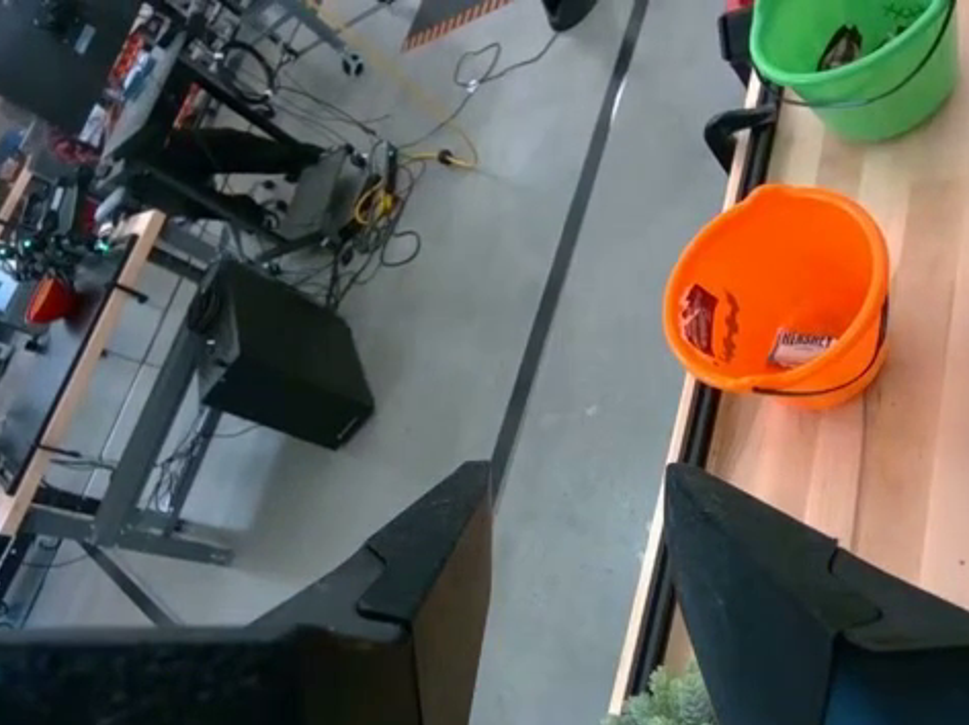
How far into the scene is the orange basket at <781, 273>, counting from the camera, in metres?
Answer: The orange basket at <781, 273> sits about 0.579 metres away.
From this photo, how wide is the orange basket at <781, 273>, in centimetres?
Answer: Roughly 16.8 centimetres.
